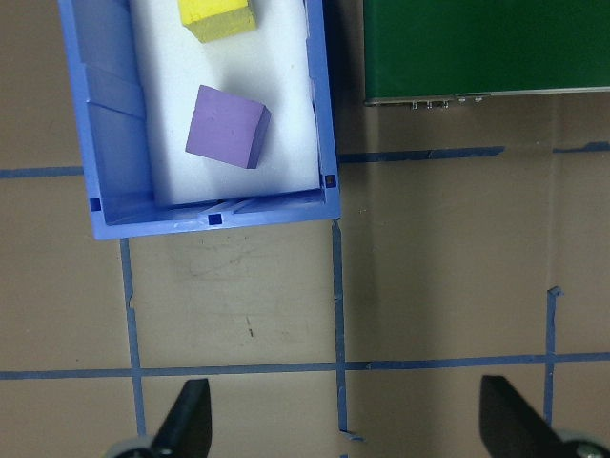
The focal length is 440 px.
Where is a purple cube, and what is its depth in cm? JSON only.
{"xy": [227, 127], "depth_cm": 39.2}
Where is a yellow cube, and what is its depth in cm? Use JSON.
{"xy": [217, 19], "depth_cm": 39.3}
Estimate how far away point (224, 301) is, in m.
0.51
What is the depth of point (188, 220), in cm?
35.5
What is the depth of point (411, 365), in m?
0.51
